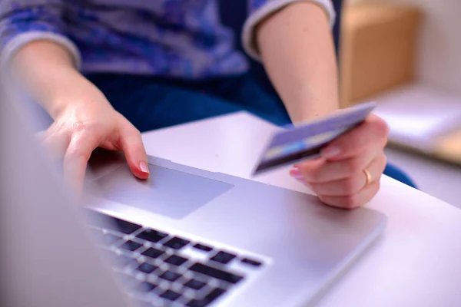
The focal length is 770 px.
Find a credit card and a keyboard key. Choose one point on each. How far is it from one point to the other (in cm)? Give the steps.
Credit card: at (310, 137), depth ~ 46.9 cm
Keyboard key: at (215, 273), depth ~ 44.5 cm
Difference across the image ~ 9.7 cm
Depth difference = 46.9 - 44.5 = 2.4 cm
Straight-line distance = sqrt(difference across the image**2 + depth difference**2) = sqrt(9.7**2 + 2.4**2) = 10.0 cm
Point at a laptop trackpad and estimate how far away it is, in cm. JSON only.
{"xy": [160, 190], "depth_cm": 55.0}
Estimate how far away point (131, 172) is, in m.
0.58
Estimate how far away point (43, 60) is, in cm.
70.6
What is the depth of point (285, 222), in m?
0.50
